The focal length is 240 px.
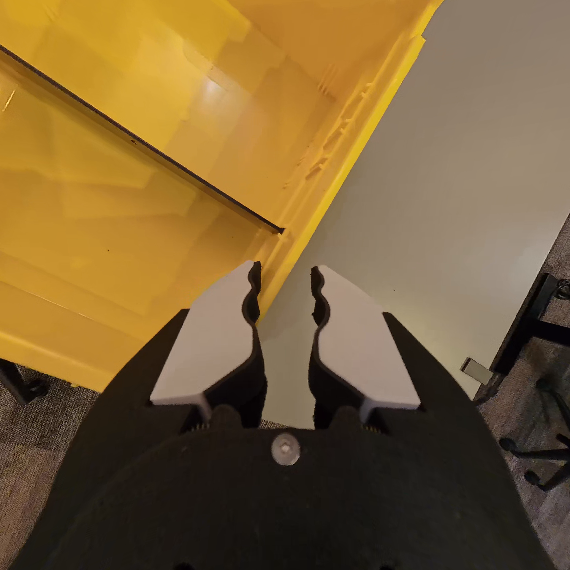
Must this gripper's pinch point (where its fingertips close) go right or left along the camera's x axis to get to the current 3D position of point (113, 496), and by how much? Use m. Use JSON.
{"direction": "left", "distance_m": 0.031}

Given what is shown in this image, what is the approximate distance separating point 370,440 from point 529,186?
14.22 inches

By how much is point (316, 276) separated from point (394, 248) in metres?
0.16

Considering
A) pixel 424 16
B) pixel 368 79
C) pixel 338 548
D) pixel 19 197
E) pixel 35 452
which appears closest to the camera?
pixel 338 548

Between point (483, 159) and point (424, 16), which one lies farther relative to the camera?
point (483, 159)

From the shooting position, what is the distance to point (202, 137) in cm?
18.9

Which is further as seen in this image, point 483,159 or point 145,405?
point 483,159

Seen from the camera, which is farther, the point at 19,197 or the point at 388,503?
the point at 19,197

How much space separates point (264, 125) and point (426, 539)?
0.24m

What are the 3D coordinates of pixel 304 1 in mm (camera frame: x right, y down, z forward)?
(13, -181, 153)

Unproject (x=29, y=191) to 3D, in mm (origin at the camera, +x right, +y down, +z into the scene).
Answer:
(-183, -67, 171)

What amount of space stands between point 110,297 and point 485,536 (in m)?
0.23

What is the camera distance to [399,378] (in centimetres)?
6.8

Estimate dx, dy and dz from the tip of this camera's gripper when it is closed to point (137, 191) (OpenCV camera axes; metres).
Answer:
(-0.115, -0.062, 0.042)

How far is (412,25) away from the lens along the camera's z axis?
0.13 metres

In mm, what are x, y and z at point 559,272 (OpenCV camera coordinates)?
(1431, -66, 1247)

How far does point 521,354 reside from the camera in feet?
4.30

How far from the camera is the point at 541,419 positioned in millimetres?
1430

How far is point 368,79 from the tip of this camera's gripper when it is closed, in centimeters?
12.5

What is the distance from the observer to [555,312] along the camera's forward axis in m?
1.31

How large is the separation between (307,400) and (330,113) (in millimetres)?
268

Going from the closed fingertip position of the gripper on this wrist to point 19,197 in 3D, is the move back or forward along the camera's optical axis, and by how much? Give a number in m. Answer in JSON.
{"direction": "forward", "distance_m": 0.027}

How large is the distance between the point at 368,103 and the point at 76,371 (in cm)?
23.3

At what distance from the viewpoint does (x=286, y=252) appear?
0.421 ft

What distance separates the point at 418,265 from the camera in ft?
0.82

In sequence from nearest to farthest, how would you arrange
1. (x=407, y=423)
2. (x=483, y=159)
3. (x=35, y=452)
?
(x=407, y=423) → (x=483, y=159) → (x=35, y=452)

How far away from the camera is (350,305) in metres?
0.10
